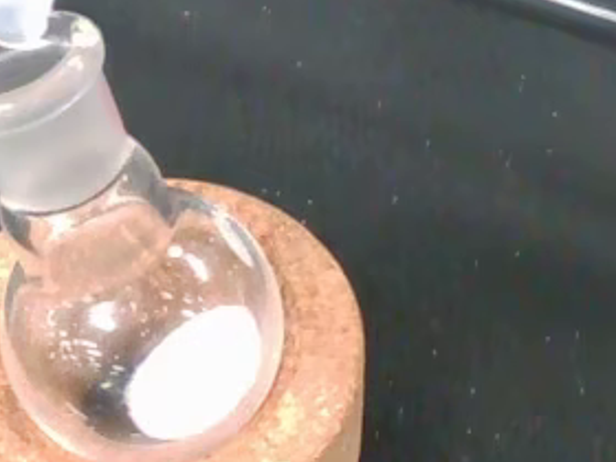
<question>The flask located at (126, 317) or pixel (304, 29): which one is nearer the camera?</question>
<answer>The flask located at (126, 317).</answer>
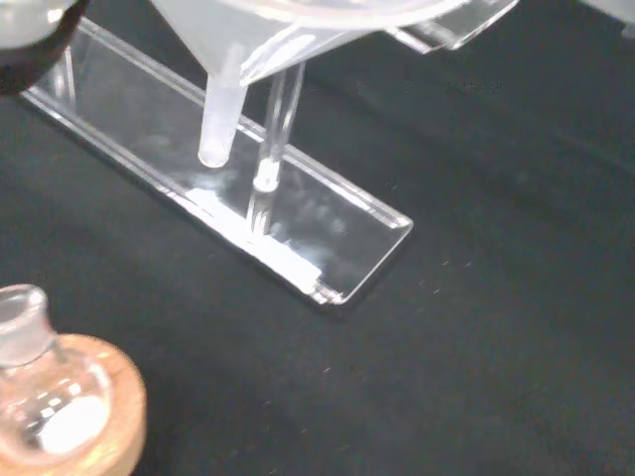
<question>Pixel (282, 292) or pixel (281, 440): which one is nearer the camera?</question>
<answer>Pixel (281, 440).</answer>
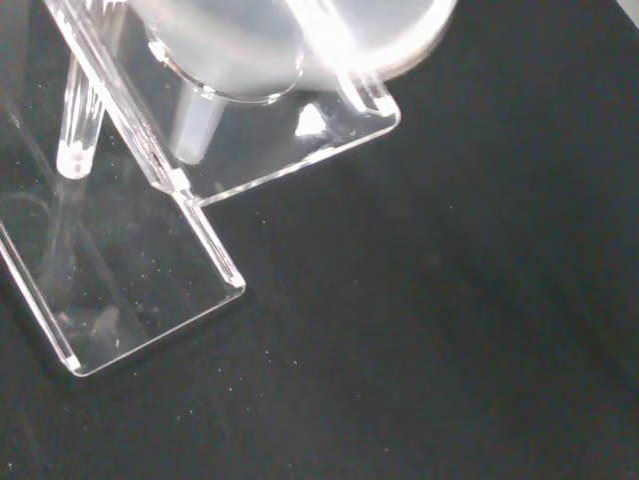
<question>Pixel (299, 352) or the stand located at (279, 159): which one is nearer the camera?</question>
<answer>The stand located at (279, 159).</answer>
